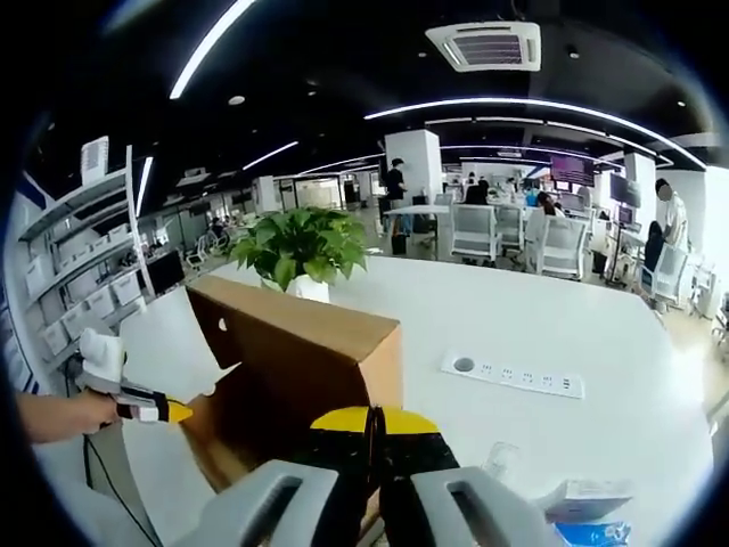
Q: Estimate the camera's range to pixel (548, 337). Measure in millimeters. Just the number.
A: 447
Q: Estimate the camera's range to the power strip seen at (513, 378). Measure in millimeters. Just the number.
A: 368
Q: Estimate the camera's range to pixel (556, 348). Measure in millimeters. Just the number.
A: 412
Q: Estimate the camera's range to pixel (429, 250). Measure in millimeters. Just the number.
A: 3885
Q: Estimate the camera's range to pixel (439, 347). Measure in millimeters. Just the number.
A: 487
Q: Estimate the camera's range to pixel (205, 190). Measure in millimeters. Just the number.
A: 4665
